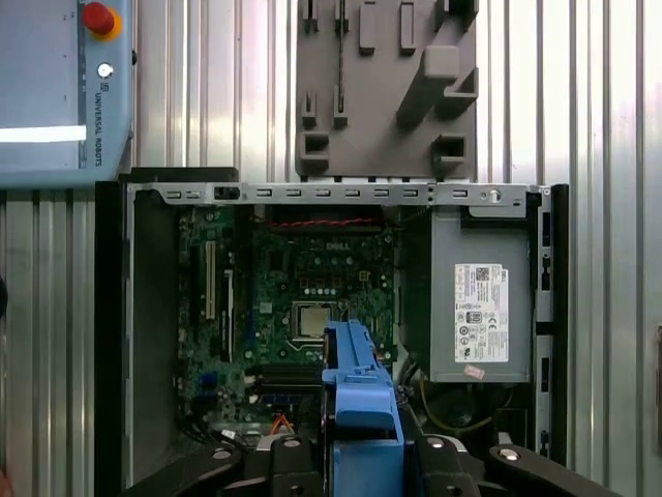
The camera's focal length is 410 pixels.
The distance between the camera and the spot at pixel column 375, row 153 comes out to 473 mm.
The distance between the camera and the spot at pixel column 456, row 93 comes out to 435 mm.
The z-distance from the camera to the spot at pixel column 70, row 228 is 479 mm.
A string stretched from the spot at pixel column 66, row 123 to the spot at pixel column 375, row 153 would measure 342 mm.
